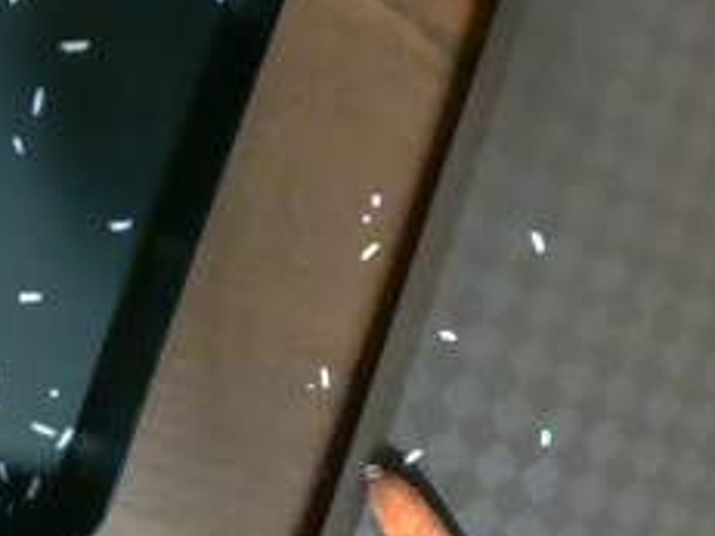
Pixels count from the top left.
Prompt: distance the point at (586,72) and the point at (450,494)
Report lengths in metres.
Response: 0.14 m.

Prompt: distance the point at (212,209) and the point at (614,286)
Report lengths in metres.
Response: 0.13 m.

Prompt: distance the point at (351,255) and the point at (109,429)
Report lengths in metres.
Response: 0.09 m.

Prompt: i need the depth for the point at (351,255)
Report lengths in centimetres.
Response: 30 cm.

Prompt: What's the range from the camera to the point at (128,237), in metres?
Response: 0.28 m.

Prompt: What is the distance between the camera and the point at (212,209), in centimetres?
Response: 29 cm.

